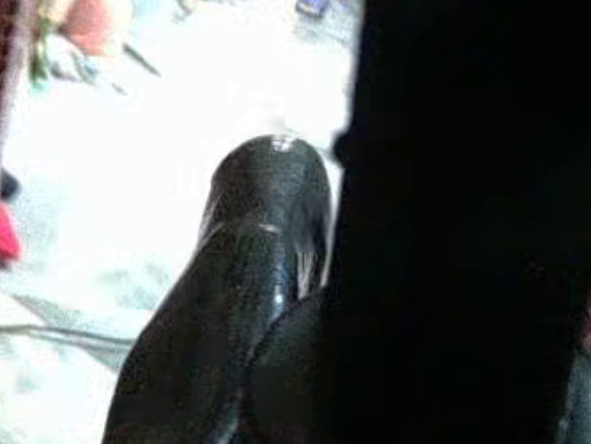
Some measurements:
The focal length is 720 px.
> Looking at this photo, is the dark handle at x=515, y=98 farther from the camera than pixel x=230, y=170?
No.
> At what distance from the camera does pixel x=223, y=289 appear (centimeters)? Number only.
7.2
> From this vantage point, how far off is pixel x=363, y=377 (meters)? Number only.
0.059
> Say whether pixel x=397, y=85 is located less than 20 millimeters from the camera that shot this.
No.
